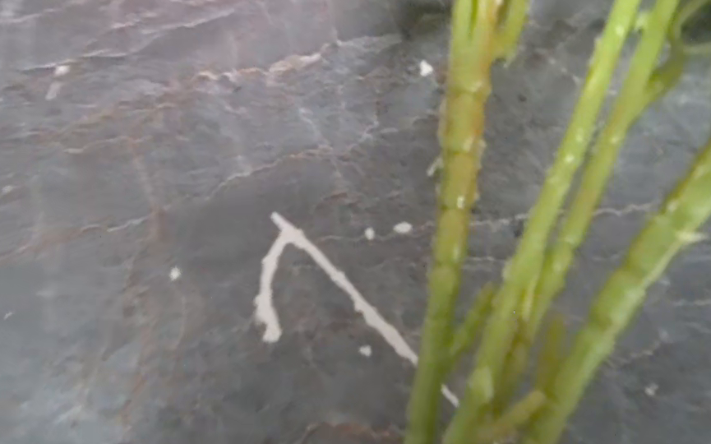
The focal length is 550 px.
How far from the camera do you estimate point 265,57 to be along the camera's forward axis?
126mm

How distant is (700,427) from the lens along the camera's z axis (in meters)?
0.115

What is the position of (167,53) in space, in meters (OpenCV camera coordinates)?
(-0.045, -0.038, 0.126)

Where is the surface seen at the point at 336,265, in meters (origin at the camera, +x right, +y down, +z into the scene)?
(-0.004, 0.008, 0.120)

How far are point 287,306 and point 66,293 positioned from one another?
0.159ft

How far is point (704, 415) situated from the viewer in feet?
0.377

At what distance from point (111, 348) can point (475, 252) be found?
0.079m

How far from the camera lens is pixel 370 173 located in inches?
4.80

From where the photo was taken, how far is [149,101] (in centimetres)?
12.5

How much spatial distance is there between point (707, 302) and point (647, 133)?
0.112 feet

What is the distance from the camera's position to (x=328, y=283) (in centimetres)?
11.9

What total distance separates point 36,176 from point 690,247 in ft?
0.470

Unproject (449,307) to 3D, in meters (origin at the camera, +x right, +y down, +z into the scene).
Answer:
(0.019, 0.015, 0.115)

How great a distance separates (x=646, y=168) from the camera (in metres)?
0.120

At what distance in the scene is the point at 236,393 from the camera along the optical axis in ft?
0.384

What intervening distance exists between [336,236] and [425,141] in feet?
0.091

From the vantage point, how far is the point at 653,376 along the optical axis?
11.6 cm

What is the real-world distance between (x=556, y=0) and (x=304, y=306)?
0.087 metres
